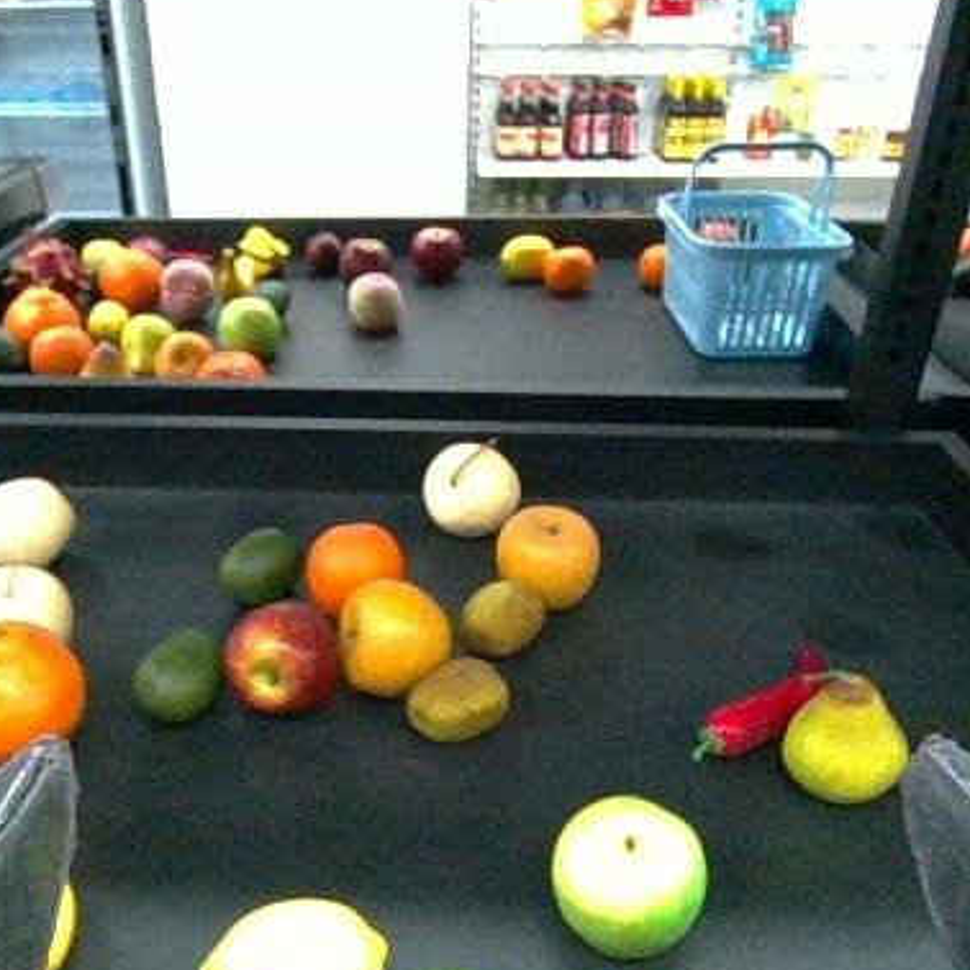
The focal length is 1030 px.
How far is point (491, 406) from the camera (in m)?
1.095
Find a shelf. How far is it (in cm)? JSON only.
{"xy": [706, 612], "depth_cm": 84.6}
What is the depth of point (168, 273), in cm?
150.1
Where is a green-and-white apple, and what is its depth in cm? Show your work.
Pixel: (629, 876)
Edge pixels: (629, 796), (629, 958)
Size in the image = 958 - 796 = 162 px
Actual size ≈ 8.5 cm
Distance from the camera = focal length · actual size / size in the image = 1030 · 8.5 / 162 = 54.0 cm
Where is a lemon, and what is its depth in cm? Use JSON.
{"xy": [296, 968], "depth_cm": 50.2}
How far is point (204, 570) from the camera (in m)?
0.904
